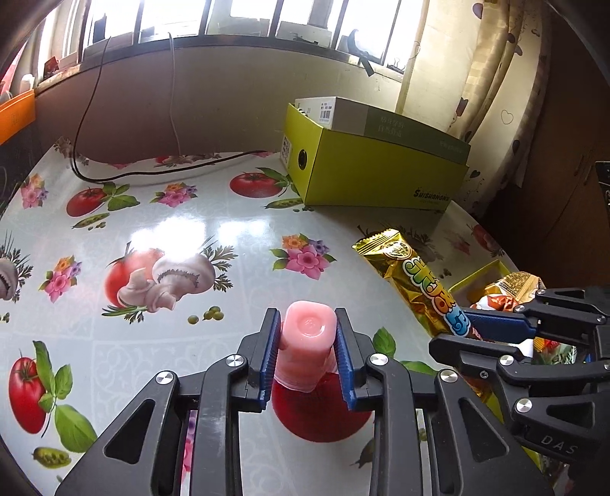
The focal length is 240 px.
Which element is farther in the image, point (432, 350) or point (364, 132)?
point (364, 132)

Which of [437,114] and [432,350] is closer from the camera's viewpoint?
[432,350]

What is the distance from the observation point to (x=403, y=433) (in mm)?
45

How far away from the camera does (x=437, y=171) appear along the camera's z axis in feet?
0.93

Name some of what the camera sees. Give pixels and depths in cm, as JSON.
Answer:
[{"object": "table", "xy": [191, 237], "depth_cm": 20.3}, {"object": "pink jelly cup", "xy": [305, 343], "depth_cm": 9.7}]

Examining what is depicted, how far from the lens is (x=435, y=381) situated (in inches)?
2.59

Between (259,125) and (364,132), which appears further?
(259,125)

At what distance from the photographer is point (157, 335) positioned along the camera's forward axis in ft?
0.43

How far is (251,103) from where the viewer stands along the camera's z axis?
397 mm

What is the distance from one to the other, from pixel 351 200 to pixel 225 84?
346mm

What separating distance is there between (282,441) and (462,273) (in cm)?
26.7

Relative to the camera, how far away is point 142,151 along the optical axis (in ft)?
1.20

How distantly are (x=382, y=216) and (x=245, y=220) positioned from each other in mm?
174

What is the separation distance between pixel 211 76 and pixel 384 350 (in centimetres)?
50.8

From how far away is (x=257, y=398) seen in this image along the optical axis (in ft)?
0.21

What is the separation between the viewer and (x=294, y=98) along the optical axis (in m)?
0.42

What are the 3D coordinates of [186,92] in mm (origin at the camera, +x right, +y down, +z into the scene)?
(-226, -317, 329)

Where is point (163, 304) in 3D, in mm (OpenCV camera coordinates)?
(-103, 35, 149)
